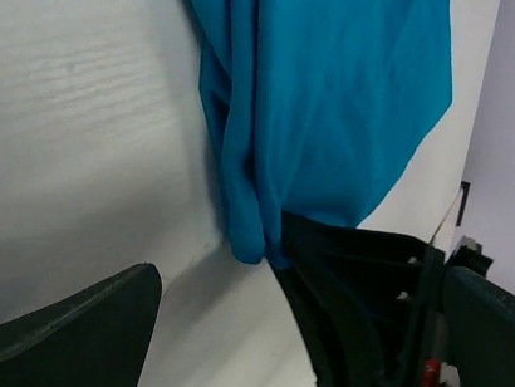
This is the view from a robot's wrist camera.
1. How far must the end effector move forward until its tips are level with the teal-blue cloth at (322, 4)? Roughly is fine.
roughly 4 in
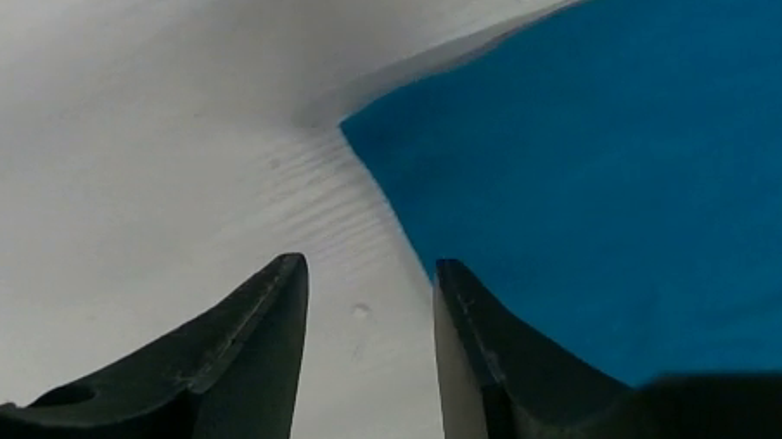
2. How far must the end effector move forward until its tips are level with the cloth at (696, 173)? Roughly is fine.
roughly 2 in
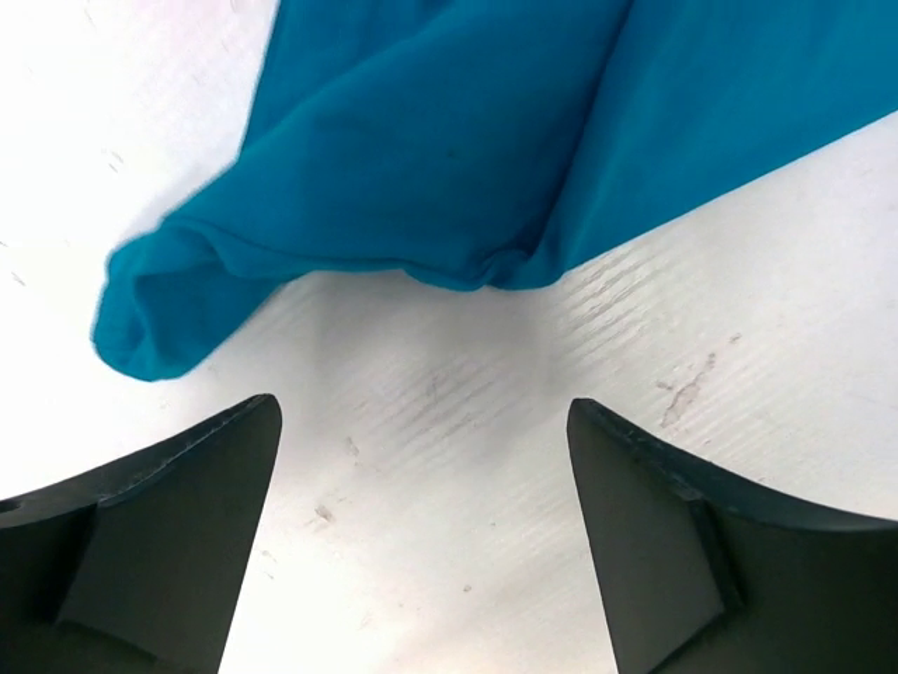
3. How far must the end effector move forward until its tips are level with the cloth at (463, 143)? Roughly is fine.
roughly 2 in
